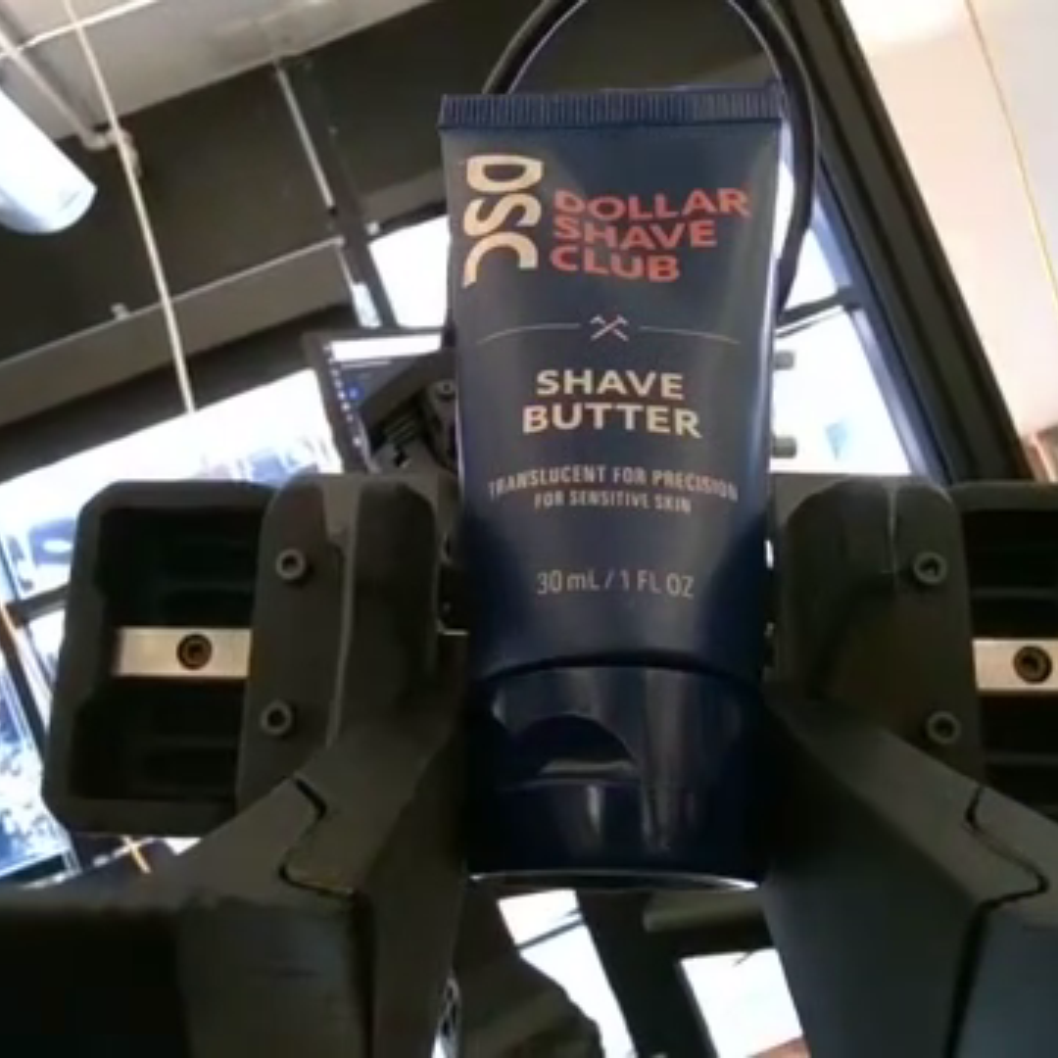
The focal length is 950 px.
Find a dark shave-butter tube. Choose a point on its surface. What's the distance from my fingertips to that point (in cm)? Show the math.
Where the fingertips would meet: at (602, 704), depth ~ 11.0 cm
Dark shave-butter tube: at (609, 442), depth ~ 9.2 cm
Ahead = object depth - fingertip depth = 9.2 - 11.0 = -1.8 cm
Right of the fingertips ~ -0.1 cm
Down from the fingertips ~ -2.8 cm
Straight-line distance = sqrt(ahead**2 + right**2 + down**2) = sqrt((-1.8)**2 + (-0.1)**2 + (-2.8)**2) = 3.3 cm
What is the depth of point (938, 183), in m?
3.097
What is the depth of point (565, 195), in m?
0.096
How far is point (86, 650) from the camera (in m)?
0.160
